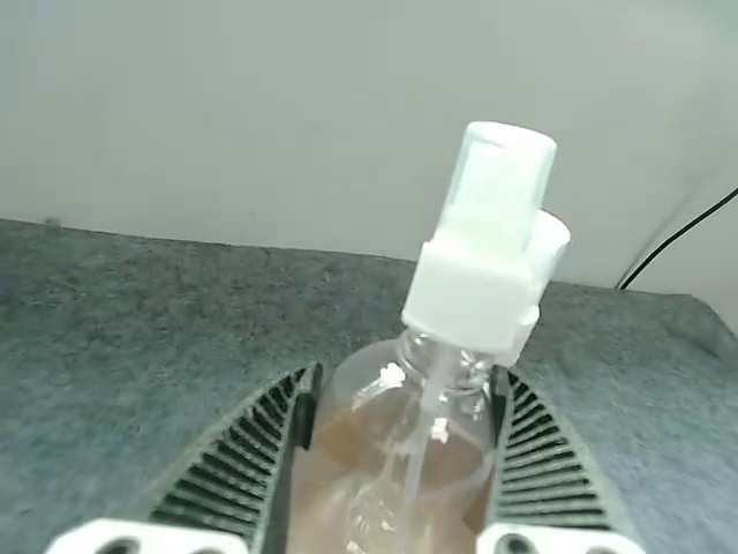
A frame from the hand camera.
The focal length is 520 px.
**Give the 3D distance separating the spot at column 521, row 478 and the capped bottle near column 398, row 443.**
Approximately 1.0 inches.

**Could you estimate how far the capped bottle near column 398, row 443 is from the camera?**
Approximately 4.2 inches.

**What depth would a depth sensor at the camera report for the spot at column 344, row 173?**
Approximately 13.0 inches.

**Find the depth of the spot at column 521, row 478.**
Approximately 3.6 inches.

